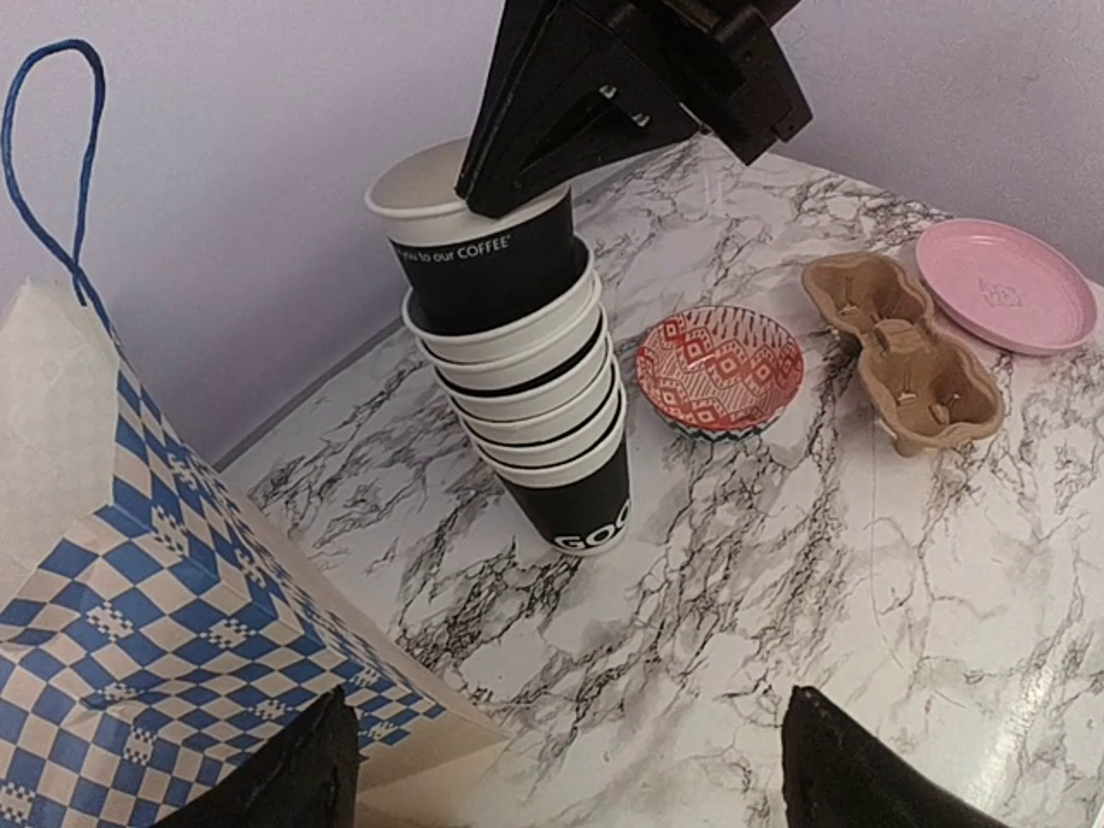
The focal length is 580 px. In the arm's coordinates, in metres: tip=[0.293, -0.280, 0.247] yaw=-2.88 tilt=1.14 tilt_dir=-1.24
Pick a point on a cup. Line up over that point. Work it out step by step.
Cup: pixel (480, 271)
Spot straight below the gripper: (643, 800)
Error right in the image ≈ -0.032 m
Error up in the image ≈ 0.158 m
Image right, in the arm's axes = (cos(yaw), sin(yaw)) = (cos(-2.88), sin(-2.88)) = (-0.966, -0.259)
Image up, in the arm's axes = (-sin(yaw), cos(yaw)) = (0.259, -0.966)
Move = error right · image right + error up · image up = -0.032 · (-0.966, -0.259) + 0.158 · (0.259, -0.966) = (0.072, -0.144) m
Target = tip + move = (0.293, -0.280) + (0.072, -0.144) = (0.365, -0.424) m
Length of the move = √(0.072² + (-0.144)²) = 0.161 m
Already lined up (within 0.02 m)? 0.161 ≥ 0.02, so no
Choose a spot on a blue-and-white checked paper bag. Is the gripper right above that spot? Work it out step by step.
Blue-and-white checked paper bag: pixel (169, 630)
Spot straight below the gripper: (643, 800)
Error right in the image ≈ -0.103 m
Error up in the image ≈ 0.018 m
Image right, in the arm's axes = (cos(yaw), sin(yaw)) = (cos(-2.88), sin(-2.88)) = (-0.966, -0.259)
Image up, in the arm's axes = (-sin(yaw), cos(yaw)) = (0.259, -0.966)
Move = error right · image right + error up · image up = -0.103 · (-0.966, -0.259) + 0.018 · (0.259, -0.966) = (0.104, 0.009) m
Target = tip + move = (0.293, -0.280) + (0.104, 0.009) = (0.397, -0.271) m
Length of the move = √(0.104² + 0.009²) = 0.104 m
Lined up (within 0.02 m)? 0.104 ≥ 0.02, so no
